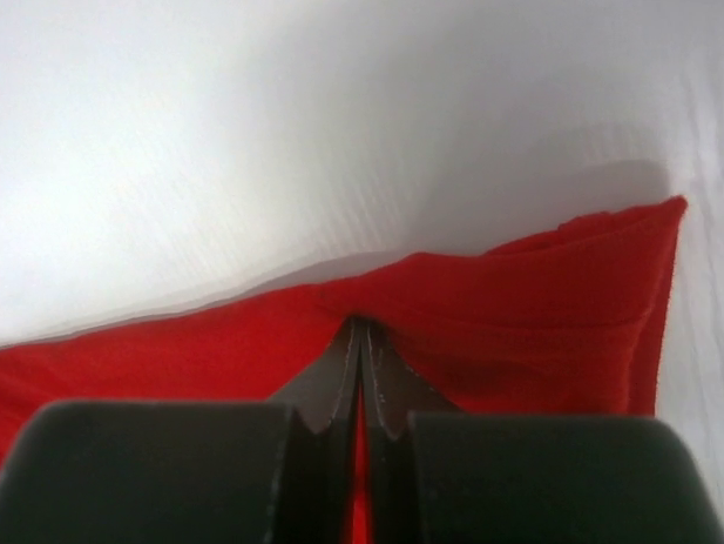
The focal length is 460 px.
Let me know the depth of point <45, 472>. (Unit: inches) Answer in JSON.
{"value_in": 1.2}
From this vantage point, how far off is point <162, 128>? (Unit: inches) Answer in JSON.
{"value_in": 6.3}
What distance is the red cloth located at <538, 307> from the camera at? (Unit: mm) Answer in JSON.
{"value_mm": 121}
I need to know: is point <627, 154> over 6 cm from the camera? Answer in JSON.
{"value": true}
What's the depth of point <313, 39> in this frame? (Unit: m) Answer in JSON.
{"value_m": 0.126}
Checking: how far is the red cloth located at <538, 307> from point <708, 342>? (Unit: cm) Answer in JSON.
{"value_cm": 4.0}
